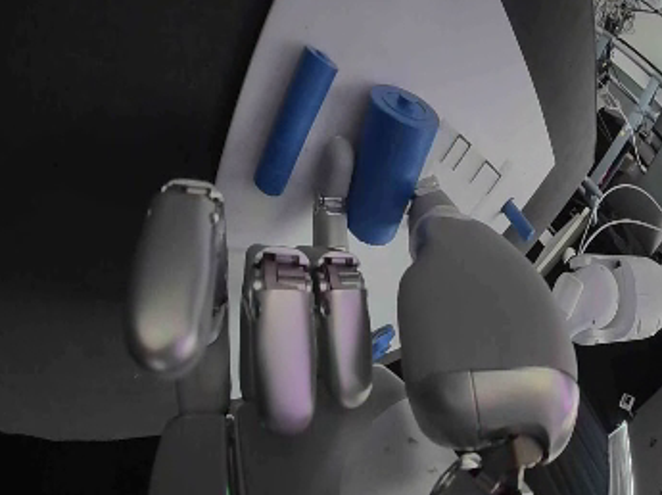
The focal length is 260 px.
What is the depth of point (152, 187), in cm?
8.9
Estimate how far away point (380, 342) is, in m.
0.327
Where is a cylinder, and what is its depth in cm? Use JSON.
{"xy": [400, 129], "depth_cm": 9.6}
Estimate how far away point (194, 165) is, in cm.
9.6
